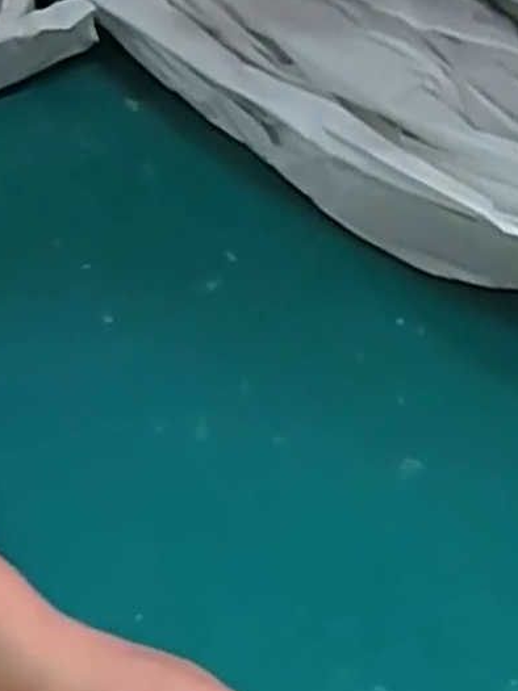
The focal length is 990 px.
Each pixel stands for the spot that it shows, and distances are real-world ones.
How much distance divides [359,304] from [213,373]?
7.9 centimetres

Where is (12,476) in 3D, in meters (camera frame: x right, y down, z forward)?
(-0.106, 0.056, 0.424)

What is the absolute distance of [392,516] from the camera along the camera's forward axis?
1.384 ft

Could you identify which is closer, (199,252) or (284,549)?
(284,549)

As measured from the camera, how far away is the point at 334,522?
42.0cm

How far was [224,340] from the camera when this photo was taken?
459 mm

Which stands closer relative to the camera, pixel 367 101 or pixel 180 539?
pixel 180 539

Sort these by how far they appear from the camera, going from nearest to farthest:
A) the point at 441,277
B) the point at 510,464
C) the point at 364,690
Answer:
1. the point at 364,690
2. the point at 510,464
3. the point at 441,277

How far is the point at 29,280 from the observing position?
0.469m

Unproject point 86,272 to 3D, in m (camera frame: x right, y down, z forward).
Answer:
(-0.083, -0.035, 0.471)

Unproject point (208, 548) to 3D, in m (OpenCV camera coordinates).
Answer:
(-0.021, 0.083, 0.416)

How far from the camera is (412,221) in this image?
1.538 feet

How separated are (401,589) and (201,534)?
8.3 cm

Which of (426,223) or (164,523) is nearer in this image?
(164,523)

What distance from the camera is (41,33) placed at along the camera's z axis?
496 millimetres

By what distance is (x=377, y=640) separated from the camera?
395mm

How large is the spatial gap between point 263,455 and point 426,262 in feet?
0.420

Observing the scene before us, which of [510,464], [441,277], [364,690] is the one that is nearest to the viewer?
[364,690]

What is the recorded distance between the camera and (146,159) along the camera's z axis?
516 millimetres

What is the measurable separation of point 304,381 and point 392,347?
0.045m

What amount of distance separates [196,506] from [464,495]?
11.2cm

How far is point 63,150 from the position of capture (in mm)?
515

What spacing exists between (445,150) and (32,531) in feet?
0.816
